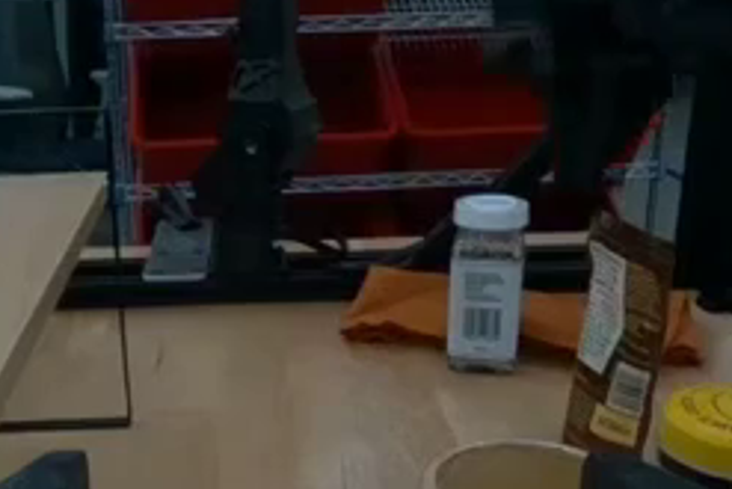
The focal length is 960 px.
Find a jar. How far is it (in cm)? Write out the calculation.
Position in the image: (493, 214)
Edges: (479, 367), (494, 193)
Size in pixels = √((494 - 479)² + (367 - 193)²) = 175 px
True size ≈ 11.1 cm
Depth = focal length × true size / size in pixels = 960 × 11.1 / 175 = 60.9 cm
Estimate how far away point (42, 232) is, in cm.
39.5
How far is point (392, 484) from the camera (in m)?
0.483
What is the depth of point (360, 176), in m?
2.062
